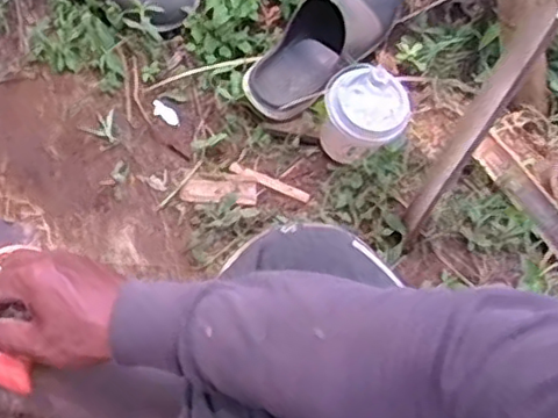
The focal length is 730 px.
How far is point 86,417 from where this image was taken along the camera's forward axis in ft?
2.024

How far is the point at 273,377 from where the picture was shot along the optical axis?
0.458 metres

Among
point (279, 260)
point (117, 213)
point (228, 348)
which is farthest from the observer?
point (117, 213)

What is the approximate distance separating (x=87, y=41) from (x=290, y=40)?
0.257 m

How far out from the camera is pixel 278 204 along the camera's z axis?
874 millimetres

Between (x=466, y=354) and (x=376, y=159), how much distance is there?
478mm

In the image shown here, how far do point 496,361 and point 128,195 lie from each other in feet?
1.775

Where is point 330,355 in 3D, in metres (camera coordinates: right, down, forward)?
(0.030, 0.088, 0.449)

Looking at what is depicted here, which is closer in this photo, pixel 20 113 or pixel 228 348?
pixel 228 348

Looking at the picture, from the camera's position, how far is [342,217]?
0.864 m

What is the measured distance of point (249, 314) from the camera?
46.9 cm

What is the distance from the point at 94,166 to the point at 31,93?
0.134m

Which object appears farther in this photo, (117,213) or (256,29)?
(256,29)

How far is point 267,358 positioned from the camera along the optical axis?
0.459 metres

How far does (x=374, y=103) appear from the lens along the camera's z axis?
808mm

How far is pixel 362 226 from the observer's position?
86.1 centimetres

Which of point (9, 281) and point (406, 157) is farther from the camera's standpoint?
point (406, 157)

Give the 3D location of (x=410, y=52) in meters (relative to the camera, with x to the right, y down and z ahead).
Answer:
(0.160, -0.192, 0.923)

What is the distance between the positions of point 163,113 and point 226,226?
17.8 centimetres

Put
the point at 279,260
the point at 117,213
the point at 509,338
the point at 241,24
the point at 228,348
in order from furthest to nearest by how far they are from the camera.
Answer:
the point at 241,24 > the point at 117,213 > the point at 279,260 > the point at 228,348 > the point at 509,338

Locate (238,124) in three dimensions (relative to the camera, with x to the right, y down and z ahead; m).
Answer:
(-0.050, -0.104, 0.902)

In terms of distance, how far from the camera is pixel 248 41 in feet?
3.062

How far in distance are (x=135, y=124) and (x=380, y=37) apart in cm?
32.6
